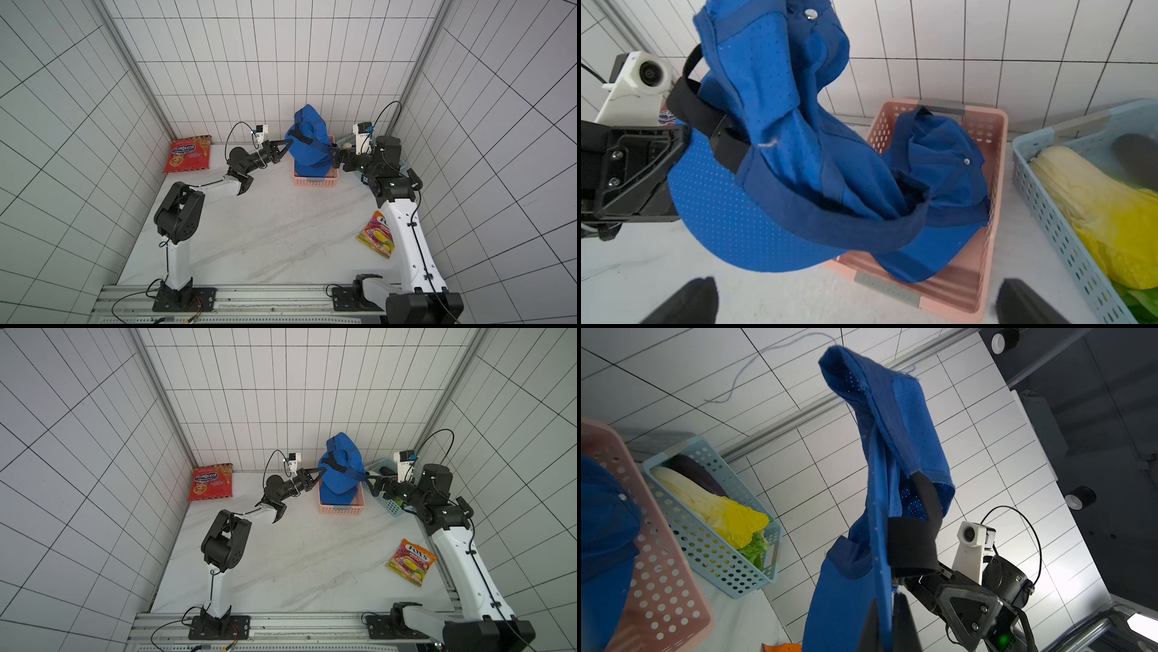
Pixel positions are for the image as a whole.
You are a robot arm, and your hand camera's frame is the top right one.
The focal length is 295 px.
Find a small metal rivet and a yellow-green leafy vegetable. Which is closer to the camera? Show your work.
Small metal rivet: pixel (810, 13), depth ≈ 16.5 cm
Yellow-green leafy vegetable: pixel (1129, 227), depth ≈ 31.1 cm
Comparison: 16.5 < 31.1
Closer to the camera: small metal rivet
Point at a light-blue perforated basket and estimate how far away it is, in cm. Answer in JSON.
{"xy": [1034, 182], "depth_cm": 39.0}
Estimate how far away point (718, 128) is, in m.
0.196
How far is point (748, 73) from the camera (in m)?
0.143
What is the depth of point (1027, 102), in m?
0.499
